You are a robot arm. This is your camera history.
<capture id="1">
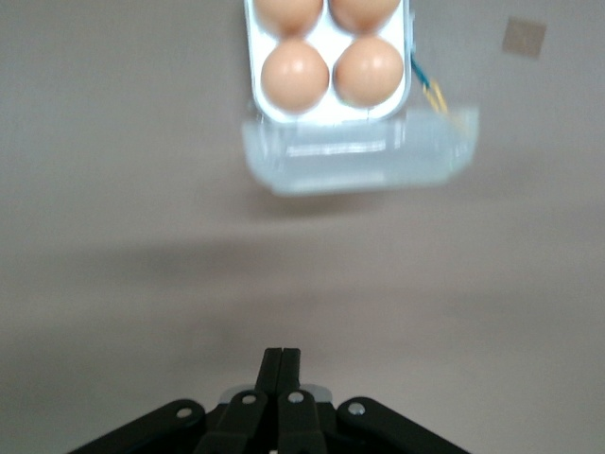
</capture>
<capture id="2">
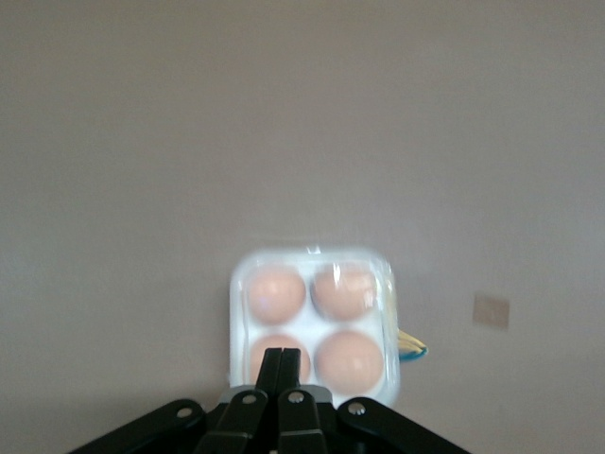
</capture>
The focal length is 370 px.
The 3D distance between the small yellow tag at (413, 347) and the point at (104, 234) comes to 24.1cm.
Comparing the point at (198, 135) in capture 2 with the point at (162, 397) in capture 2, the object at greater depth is the point at (198, 135) in capture 2.
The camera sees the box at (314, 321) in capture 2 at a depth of 23.6cm.
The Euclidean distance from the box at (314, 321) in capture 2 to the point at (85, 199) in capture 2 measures 19.1cm.
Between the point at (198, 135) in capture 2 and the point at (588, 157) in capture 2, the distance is 33.7cm.
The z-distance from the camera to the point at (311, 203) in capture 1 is 27.2cm.
